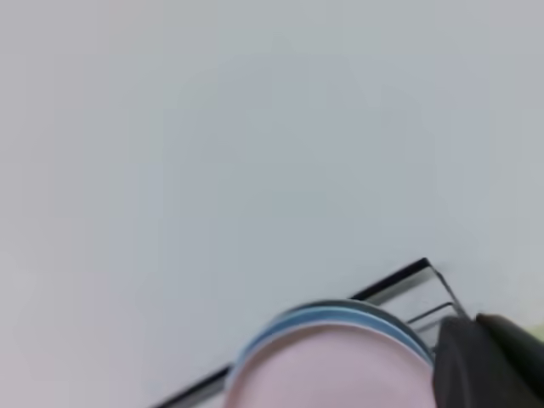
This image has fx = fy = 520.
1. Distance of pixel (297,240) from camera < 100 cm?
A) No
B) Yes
B) Yes
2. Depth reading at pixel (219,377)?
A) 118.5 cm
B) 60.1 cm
B) 60.1 cm
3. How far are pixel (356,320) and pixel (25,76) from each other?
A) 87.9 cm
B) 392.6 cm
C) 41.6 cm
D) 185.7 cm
C) 41.6 cm
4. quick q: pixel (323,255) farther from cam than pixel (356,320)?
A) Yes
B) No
A) Yes
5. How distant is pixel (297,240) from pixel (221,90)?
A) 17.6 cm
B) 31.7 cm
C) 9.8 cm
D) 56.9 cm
A) 17.6 cm
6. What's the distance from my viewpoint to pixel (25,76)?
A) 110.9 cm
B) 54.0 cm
B) 54.0 cm
